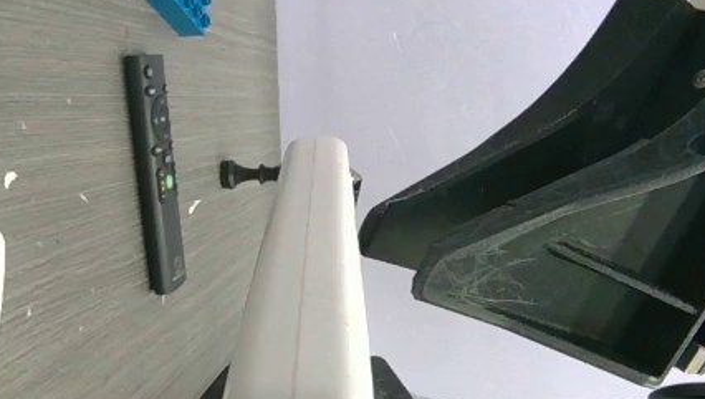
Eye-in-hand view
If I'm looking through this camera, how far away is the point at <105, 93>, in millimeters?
It's about 409 millimeters away.
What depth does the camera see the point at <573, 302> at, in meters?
0.188 meters from the camera.
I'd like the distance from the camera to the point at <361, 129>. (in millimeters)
835 millimeters or so.
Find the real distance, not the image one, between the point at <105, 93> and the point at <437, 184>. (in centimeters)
It comes to 27.5 centimeters.
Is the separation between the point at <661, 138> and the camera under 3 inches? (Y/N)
N
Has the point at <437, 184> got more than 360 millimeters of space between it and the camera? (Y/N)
N
